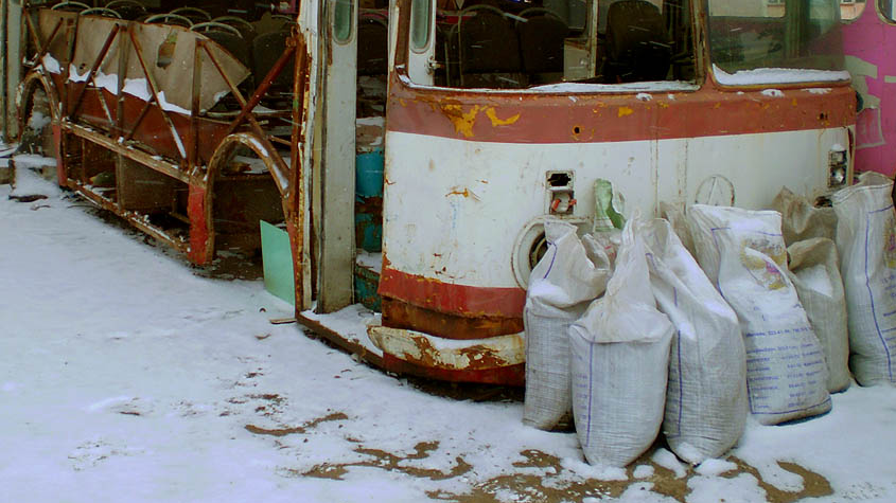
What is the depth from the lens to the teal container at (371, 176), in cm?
495.7
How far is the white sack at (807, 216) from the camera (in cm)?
424.2
